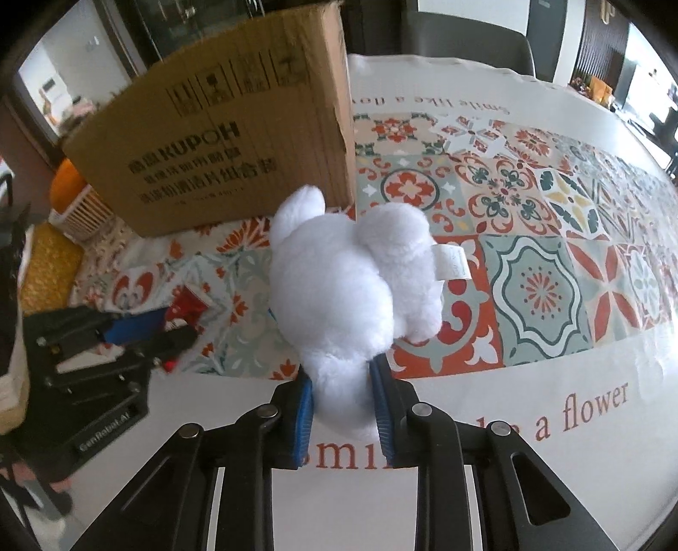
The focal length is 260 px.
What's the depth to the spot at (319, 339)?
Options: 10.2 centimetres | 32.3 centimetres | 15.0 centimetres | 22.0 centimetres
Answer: 10.2 centimetres
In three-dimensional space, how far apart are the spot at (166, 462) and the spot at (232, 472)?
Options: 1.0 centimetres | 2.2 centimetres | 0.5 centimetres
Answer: 2.2 centimetres
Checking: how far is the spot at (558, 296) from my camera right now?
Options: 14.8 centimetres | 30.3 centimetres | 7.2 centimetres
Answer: 14.8 centimetres
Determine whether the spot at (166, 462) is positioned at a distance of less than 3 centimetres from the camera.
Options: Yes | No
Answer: No
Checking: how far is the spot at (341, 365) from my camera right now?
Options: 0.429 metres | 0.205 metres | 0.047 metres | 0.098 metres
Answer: 0.098 metres
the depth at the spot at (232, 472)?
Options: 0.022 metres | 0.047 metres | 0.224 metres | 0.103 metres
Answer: 0.047 metres
